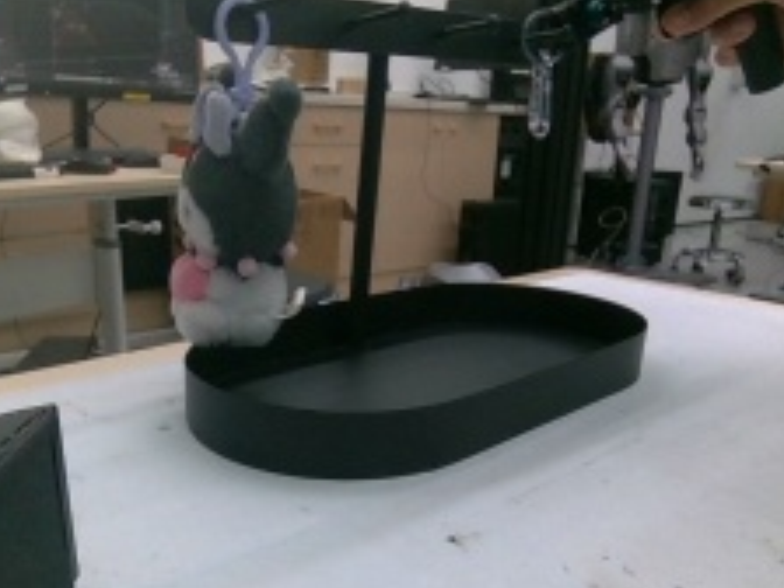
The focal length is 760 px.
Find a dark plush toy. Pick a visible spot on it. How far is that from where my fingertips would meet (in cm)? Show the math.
Where the fingertips would meet: pixel (422, 448), depth ≈ 11.4 cm
Dark plush toy: pixel (236, 197), depth ≈ 33.4 cm
Ahead = object depth − fingertip depth = 33.4 − 11.4 = 22.0 cm
Right of the fingertips ≈ -6.3 cm
Down from the fingertips ≈ -9.6 cm
Total distance = √(ahead² + right² + down²) = √(22.0² + (-6.3)² + (-9.6)²) = 24.8 cm
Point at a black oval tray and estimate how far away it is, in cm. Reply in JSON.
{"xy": [414, 372], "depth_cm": 43.6}
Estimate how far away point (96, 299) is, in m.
2.011
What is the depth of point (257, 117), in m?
0.315
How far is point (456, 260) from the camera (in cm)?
349.2
